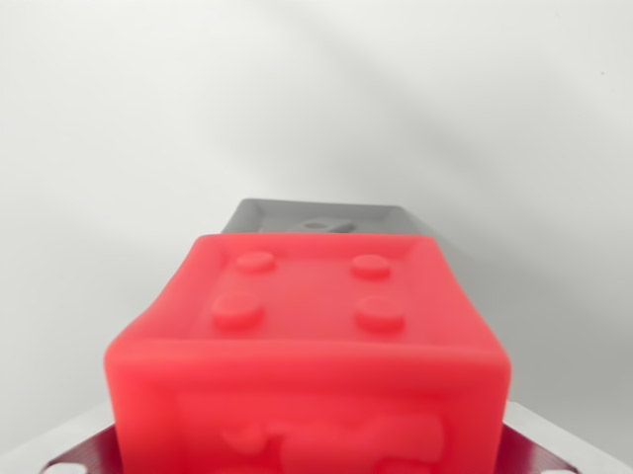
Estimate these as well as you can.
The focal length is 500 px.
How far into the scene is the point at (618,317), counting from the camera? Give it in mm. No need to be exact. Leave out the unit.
179

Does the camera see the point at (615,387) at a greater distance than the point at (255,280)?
Yes

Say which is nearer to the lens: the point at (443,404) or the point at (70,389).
point at (443,404)

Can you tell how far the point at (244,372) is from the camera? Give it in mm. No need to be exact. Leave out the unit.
71

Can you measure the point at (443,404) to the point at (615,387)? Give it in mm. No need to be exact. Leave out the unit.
149

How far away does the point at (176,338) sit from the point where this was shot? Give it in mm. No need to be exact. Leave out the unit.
75

